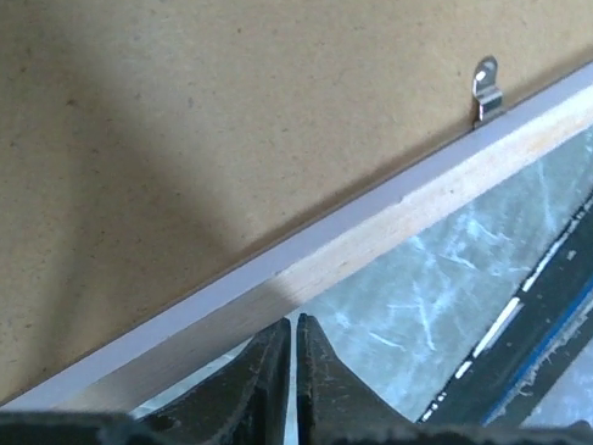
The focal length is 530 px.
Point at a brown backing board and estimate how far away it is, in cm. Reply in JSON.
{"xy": [79, 128], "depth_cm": 9.8}
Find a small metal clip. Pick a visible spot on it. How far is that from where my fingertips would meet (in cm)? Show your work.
Where the fingertips would meet: pixel (291, 322), depth ≈ 14.9 cm
Small metal clip: pixel (487, 95), depth ≈ 15.0 cm
Forward = object depth − fingertip depth = 15.0 − 14.9 = 0.1 cm
Right of the fingertips ≈ 5.6 cm
Down from the fingertips ≈ -6.5 cm
Straight-line distance = √(forward² + right² + down²) = √(0.1² + 5.6² + (-6.5)²) = 8.6 cm
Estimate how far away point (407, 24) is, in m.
0.12
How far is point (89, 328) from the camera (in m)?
0.12
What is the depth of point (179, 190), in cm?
11.5
